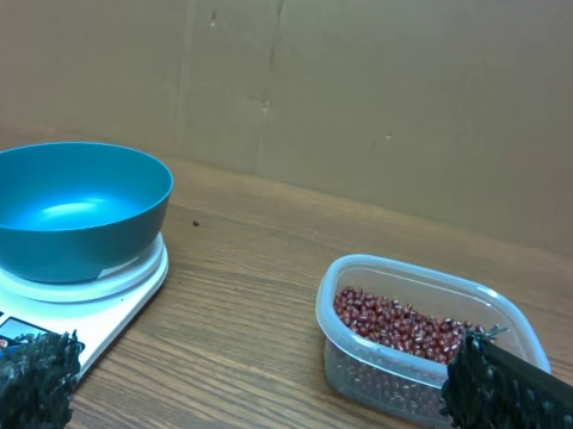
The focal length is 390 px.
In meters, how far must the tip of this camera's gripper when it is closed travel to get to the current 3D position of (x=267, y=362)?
0.235

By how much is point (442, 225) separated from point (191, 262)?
1.262ft

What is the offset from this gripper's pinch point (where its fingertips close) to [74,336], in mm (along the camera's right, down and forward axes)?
(-146, 53, 173)

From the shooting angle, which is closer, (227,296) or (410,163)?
(227,296)

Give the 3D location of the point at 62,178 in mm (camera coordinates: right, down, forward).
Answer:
(-226, -37, 378)

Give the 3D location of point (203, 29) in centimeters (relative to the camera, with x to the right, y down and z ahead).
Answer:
(-12.4, -27.7, 56.9)

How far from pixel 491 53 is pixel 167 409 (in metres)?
0.540

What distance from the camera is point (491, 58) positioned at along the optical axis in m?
0.505

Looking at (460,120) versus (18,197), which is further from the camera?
(460,120)

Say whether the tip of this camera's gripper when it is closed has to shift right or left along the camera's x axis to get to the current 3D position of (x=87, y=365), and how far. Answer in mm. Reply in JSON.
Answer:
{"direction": "left", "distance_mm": 136}

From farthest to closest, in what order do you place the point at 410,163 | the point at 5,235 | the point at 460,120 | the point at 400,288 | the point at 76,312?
the point at 410,163
the point at 460,120
the point at 400,288
the point at 76,312
the point at 5,235

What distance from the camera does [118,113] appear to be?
656 mm

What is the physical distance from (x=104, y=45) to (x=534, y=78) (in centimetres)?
62.9

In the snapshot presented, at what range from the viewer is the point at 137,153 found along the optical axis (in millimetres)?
382

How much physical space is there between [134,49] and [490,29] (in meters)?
0.511

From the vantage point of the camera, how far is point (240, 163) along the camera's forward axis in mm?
643

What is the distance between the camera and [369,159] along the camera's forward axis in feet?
1.945

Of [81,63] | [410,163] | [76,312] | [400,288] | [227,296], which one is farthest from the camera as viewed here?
[81,63]

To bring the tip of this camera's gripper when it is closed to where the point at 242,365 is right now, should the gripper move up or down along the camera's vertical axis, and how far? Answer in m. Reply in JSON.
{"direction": "down", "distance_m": 0.086}

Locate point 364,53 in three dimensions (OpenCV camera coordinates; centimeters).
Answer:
(10.7, -22.2, 53.5)

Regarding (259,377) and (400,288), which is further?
(400,288)

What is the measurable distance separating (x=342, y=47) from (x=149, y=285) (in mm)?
409

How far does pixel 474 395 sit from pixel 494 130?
53.3cm

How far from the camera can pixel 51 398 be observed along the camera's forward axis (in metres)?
0.083

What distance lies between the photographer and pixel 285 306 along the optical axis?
0.377 metres

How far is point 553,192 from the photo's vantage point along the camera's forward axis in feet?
1.817

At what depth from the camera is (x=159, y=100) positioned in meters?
0.630
